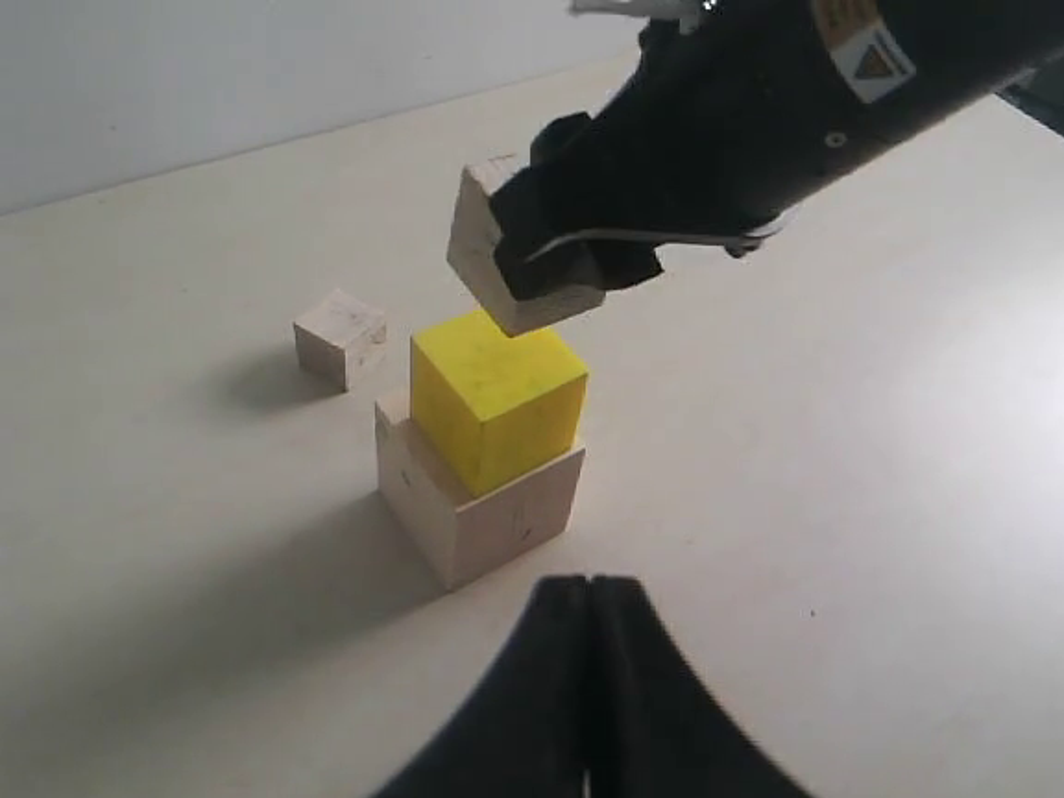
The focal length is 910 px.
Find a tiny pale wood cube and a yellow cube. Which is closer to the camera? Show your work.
Tiny pale wood cube: pixel (342, 331), depth ≈ 54.9 cm
Yellow cube: pixel (494, 398), depth ≈ 40.4 cm
Comparison: 40.4 < 54.9
Closer to the camera: yellow cube
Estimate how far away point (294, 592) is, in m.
0.48
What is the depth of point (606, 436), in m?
0.57
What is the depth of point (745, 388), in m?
0.62
